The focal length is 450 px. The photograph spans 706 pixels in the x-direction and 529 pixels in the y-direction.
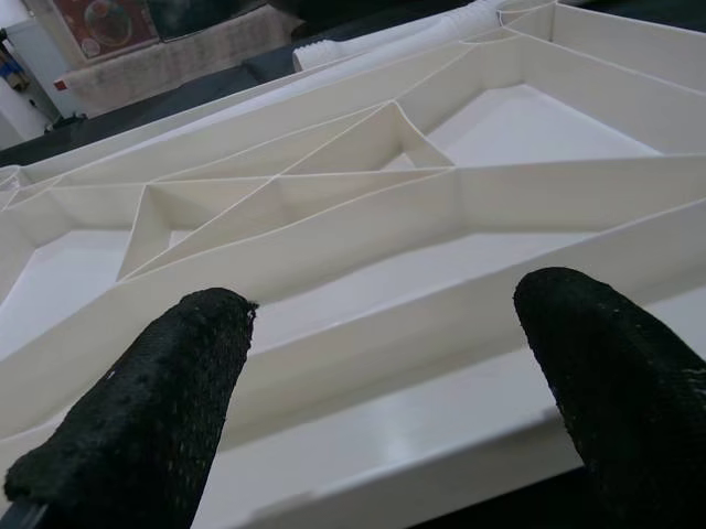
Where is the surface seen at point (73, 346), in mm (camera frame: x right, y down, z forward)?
(-113, 31, 176)

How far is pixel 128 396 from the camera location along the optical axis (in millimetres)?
62

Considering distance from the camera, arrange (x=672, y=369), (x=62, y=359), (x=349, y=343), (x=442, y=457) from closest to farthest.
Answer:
(x=672, y=369), (x=442, y=457), (x=349, y=343), (x=62, y=359)

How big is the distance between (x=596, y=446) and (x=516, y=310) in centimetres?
3.5

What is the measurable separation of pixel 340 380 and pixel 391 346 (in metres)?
0.02

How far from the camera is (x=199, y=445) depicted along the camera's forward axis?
0.07 metres

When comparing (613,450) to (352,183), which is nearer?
(613,450)

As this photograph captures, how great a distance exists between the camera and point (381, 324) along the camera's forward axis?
0.14 metres

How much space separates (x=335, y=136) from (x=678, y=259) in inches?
6.83

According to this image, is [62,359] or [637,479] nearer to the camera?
[637,479]

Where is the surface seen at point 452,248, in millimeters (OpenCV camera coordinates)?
(40, -8, 196)

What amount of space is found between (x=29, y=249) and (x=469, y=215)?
28.3 centimetres

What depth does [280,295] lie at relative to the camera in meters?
0.20

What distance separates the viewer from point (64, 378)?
17.3cm

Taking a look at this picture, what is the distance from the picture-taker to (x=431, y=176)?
0.19 metres

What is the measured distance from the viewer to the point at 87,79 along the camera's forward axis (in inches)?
35.89

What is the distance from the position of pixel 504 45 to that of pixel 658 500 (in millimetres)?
298

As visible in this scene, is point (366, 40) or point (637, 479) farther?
point (366, 40)

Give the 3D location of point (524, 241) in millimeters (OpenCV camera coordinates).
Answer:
(69, -11, 189)

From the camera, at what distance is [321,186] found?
218 mm

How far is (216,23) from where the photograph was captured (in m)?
0.94

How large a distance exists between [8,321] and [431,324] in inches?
9.27

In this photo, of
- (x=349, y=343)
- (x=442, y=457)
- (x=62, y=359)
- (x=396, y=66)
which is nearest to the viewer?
(x=442, y=457)
